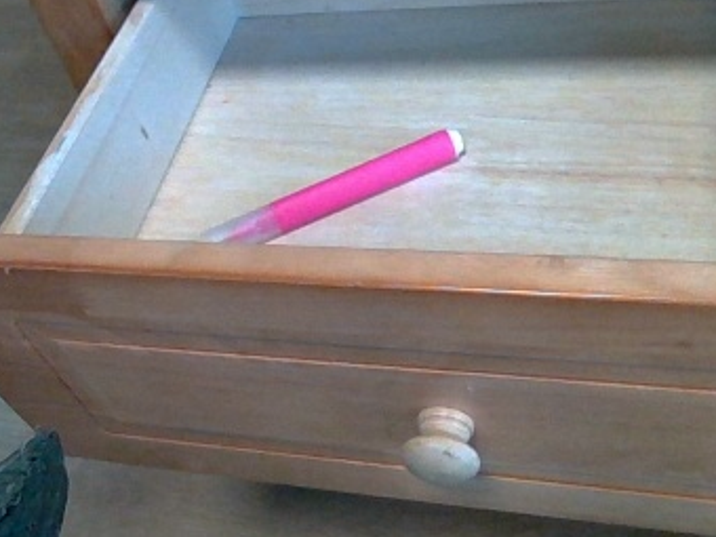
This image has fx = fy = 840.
Range to the spot at [104, 314] (mm)? No need to be exact.
263

Measure the pulled-out drawer near [430, 302] to the spot at [323, 333], straight line. In mm, please. No need to be exact.
38

The pink marker near [340, 190] is how far from the spot at [104, 314] (mm)? No need to be exact.
156

Any idea how far the spot at [637, 209] is from the spot at [81, 340] (mm)? No need to be exact.
234

What's the z-distance of the spot at [81, 340] from the camera (mm)? No need to be exact.
280

